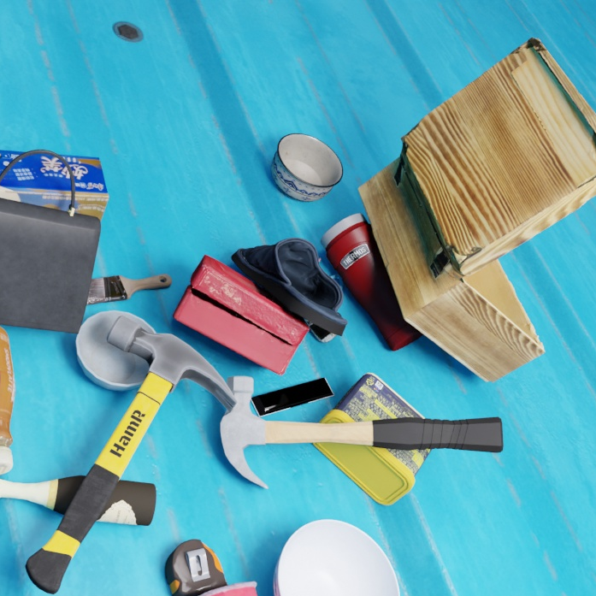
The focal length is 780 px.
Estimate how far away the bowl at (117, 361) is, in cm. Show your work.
Edge pixels: (114, 310), (114, 390)
Actual span parallel to the image plane ≈ 9.7 cm
Span in pixels = 390 - 310 = 80 px
Depth = focal length × actual span / span in pixels = 780 × 9.7 / 80 = 94.6 cm
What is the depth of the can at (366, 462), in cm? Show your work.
Edge pixels: (330, 410), (413, 485)
Actual span parallel to the image plane ≈ 14.4 cm
Span in pixels = √((413 - 330)² + (485 - 410)²) = 112 px
Depth = focal length × actual span / span in pixels = 780 × 14.4 / 112 = 100.3 cm
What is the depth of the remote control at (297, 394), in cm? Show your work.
Edge pixels: (254, 407), (329, 385)
Actual span parallel to the image plane ≈ 10.3 cm
Span in pixels = √((329 - 254)² + (407 - 385)²) = 78 px
Depth = focal length × actual span / span in pixels = 780 × 10.3 / 78 = 103.0 cm
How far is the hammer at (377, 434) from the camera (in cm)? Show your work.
Edge pixels: (231, 409), (500, 452)
Actual span parallel to the image plane ≈ 32.3 cm
Span in pixels = √((500 - 231)² + (452 - 409)²) = 272 px
Depth = focal length × actual span / span in pixels = 780 × 32.3 / 272 = 92.6 cm
